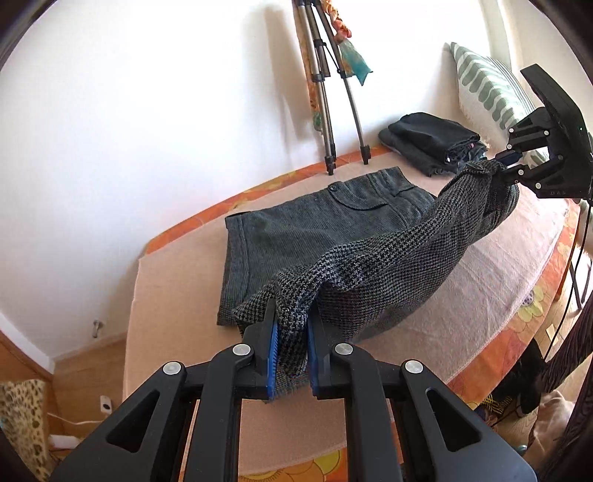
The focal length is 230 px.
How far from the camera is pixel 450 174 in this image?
1.464 feet

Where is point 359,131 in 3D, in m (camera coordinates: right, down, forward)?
(0.171, -0.293, 0.510)

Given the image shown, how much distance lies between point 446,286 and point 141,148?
679mm

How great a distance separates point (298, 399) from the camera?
0.671 feet

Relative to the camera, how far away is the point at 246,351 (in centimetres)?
7.4

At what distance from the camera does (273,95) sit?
18.98 inches

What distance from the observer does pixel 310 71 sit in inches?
16.02

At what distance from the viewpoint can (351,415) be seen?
4.9 centimetres

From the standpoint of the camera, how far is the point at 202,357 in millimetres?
269

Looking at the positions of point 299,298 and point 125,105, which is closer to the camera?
point 299,298

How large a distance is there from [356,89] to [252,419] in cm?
77.0

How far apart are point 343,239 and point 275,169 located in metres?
0.356

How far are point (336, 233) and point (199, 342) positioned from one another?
27.2 centimetres

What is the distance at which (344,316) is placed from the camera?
0.115 meters

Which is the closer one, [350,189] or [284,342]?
[284,342]

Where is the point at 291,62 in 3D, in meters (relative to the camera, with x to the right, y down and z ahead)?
(-0.002, -0.465, 0.439)

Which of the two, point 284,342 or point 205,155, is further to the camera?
point 205,155
